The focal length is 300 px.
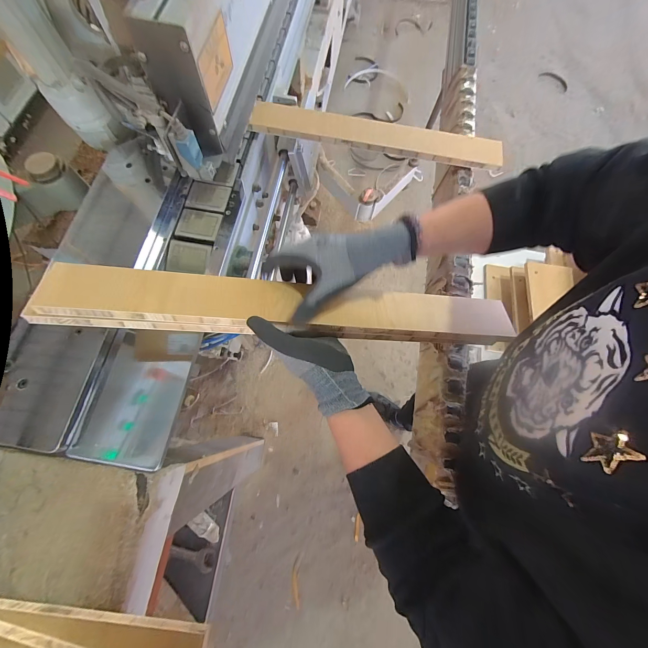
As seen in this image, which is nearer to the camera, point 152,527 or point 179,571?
point 152,527

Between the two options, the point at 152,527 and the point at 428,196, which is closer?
the point at 152,527

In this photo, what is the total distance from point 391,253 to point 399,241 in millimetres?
17

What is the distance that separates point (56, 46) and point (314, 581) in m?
1.653

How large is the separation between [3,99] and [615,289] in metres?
2.413

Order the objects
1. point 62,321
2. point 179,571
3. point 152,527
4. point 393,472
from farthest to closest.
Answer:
point 179,571
point 152,527
point 62,321
point 393,472

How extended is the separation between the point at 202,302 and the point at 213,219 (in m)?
0.255

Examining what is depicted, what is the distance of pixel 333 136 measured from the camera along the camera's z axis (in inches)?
24.21

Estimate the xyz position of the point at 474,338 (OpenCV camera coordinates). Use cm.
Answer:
(22.6, 2.2, 45.0)

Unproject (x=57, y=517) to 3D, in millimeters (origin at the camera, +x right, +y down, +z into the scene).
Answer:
(-359, 261, 404)

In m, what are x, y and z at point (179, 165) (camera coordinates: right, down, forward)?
(-0.231, -0.253, 0.478)

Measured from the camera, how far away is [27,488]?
408 millimetres

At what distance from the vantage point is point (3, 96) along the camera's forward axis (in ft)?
4.766

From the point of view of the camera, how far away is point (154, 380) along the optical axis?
809 mm

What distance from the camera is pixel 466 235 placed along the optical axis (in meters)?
0.373

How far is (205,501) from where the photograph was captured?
0.669 m

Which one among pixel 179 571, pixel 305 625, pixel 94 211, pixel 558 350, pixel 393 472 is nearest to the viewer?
pixel 558 350

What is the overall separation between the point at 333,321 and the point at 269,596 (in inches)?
53.24

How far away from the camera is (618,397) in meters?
0.185

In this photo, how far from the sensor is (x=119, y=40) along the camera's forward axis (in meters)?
0.467

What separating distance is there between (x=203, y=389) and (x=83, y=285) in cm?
107.9

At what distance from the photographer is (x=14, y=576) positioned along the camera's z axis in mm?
376

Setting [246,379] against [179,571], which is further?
[246,379]
